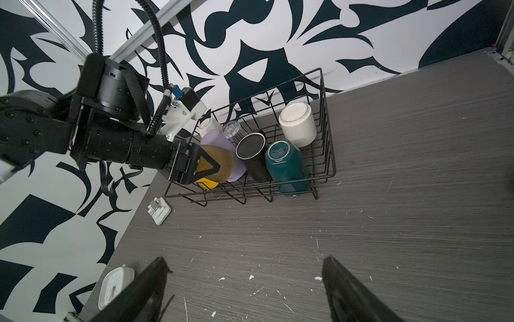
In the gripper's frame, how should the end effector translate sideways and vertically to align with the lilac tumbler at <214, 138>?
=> 7.3 centimeters left; 6.5 centimeters down
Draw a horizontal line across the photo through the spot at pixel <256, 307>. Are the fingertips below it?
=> no
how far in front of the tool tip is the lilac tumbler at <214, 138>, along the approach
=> about 36.9 centimeters
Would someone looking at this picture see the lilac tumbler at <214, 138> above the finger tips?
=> yes
